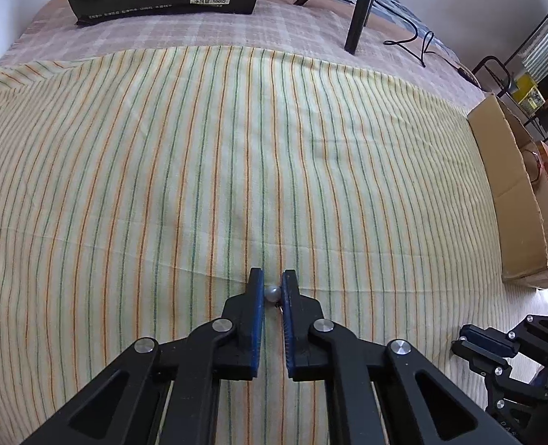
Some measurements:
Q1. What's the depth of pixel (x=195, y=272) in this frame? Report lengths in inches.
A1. 4.6 in

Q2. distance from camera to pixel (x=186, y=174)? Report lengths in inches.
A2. 5.2 in

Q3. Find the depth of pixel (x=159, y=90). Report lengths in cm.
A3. 14.6 cm

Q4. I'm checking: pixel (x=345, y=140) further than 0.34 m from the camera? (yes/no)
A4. no

